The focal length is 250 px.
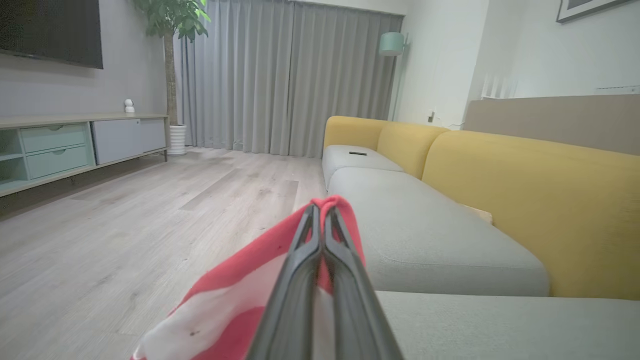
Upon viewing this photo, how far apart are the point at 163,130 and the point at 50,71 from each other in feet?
3.19

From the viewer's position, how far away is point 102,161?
5.775ft

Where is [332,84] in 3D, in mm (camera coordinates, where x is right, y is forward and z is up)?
(185, 3476, 1515)

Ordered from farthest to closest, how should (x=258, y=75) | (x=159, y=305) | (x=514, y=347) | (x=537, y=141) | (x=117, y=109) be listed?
(x=258, y=75) → (x=117, y=109) → (x=537, y=141) → (x=159, y=305) → (x=514, y=347)

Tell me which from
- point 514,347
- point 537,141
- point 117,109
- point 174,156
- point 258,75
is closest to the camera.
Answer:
point 514,347

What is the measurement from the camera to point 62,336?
0.66 metres

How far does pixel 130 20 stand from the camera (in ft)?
7.54

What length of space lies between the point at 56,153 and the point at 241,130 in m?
2.32

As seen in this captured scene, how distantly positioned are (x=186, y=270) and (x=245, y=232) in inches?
15.36

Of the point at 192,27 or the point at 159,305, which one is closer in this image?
the point at 159,305

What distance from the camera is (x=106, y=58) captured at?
2.09 m

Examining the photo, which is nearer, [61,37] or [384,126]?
[61,37]

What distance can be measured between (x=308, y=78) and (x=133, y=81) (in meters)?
2.07

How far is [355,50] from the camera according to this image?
336.3cm

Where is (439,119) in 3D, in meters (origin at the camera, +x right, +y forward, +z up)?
(1.037, 2.106, 0.623)

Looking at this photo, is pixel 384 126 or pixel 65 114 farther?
pixel 384 126

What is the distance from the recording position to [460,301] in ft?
1.51

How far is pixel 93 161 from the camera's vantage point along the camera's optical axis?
1689 millimetres

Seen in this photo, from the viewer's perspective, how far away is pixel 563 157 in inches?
29.97

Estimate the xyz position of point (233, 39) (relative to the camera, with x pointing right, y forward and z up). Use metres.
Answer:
(-1.160, 3.249, 2.050)

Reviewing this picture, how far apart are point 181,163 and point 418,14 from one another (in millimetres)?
3150

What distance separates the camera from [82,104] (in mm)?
1923

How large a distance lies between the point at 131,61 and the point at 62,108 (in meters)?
0.95
